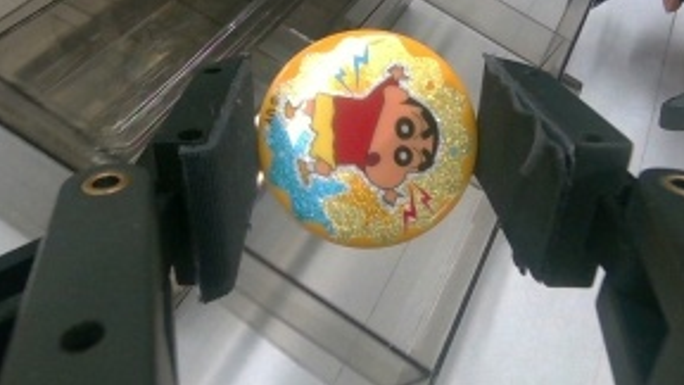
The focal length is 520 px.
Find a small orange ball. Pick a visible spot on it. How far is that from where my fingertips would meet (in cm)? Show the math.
Where the fingertips would meet: pixel (355, 125), depth ≈ 10.8 cm
Small orange ball: pixel (369, 141), depth ≈ 9.1 cm
Forward = object depth − fingertip depth = 9.1 − 10.8 = -1.7 cm
Right of the fingertips ≈ 0.2 cm
Down from the fingertips ≈ 0.4 cm
Straight-line distance = √(forward² + right² + down²) = √((-1.7)² + 0.2² + 0.4²) = 1.8 cm
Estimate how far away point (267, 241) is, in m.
0.22
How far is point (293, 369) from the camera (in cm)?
19.1
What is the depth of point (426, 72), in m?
0.09
